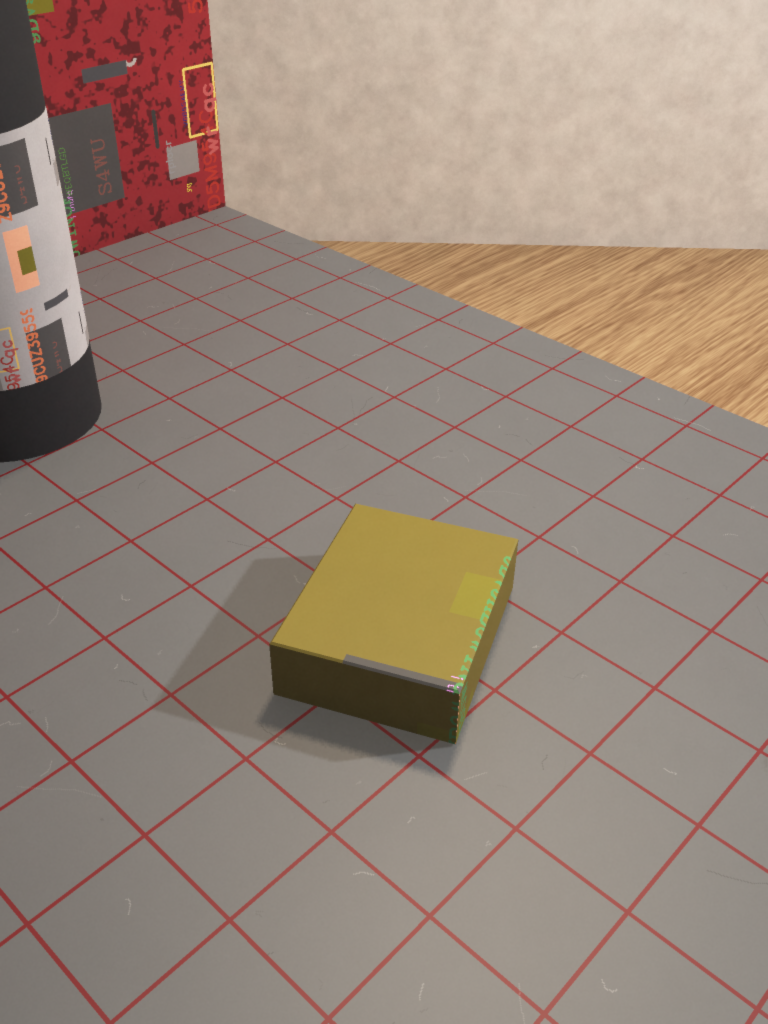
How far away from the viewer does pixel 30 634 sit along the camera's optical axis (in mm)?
405

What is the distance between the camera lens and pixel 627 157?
2.67 m

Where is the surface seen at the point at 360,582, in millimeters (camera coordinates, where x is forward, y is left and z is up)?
(390, 9, -27)

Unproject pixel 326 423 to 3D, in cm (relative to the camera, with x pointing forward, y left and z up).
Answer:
(53.1, 3.0, 4.7)

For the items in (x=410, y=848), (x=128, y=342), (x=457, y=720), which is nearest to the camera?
(x=410, y=848)

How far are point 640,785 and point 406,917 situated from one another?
9.6cm

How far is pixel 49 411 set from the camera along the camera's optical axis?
0.50 meters

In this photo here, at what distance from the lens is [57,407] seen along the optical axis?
0.50 metres

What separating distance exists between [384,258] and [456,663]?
98.17 inches

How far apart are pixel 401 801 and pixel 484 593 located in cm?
8.6

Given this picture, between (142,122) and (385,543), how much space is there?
44.7 centimetres

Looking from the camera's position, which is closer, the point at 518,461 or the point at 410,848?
the point at 410,848

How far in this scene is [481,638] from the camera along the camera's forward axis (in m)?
0.37

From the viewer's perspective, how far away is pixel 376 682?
35.7cm

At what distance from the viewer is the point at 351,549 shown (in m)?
0.41

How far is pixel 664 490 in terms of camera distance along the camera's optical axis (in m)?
0.49

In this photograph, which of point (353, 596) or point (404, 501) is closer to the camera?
point (353, 596)
